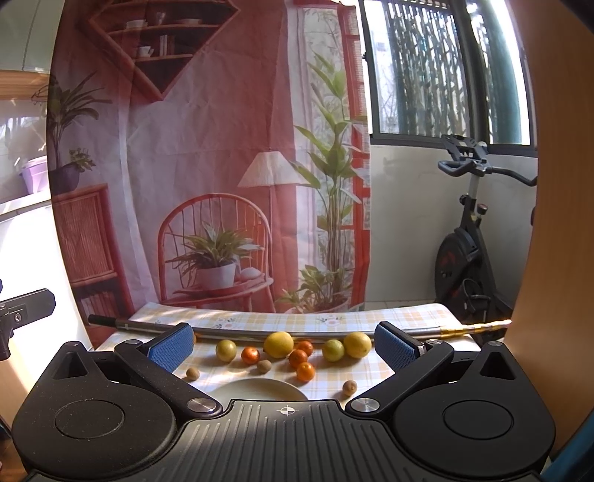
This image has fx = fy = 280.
[request] Say which is more distant from the camera: the white plate near (x=259, y=389) or the surface at (x=146, y=222).
[reply] The surface at (x=146, y=222) is farther.
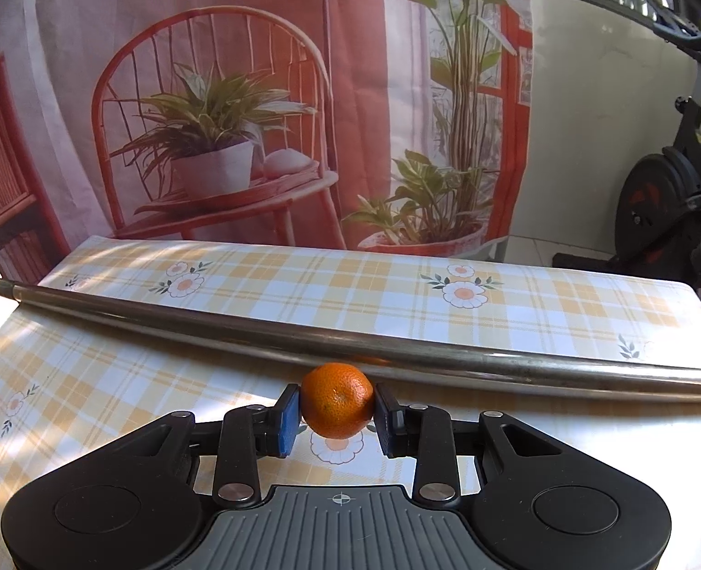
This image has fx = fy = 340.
[request] Say which is more distant from the camera: the table near (x=353, y=285) or the surface at (x=105, y=117).
[reply] The surface at (x=105, y=117) is farther.
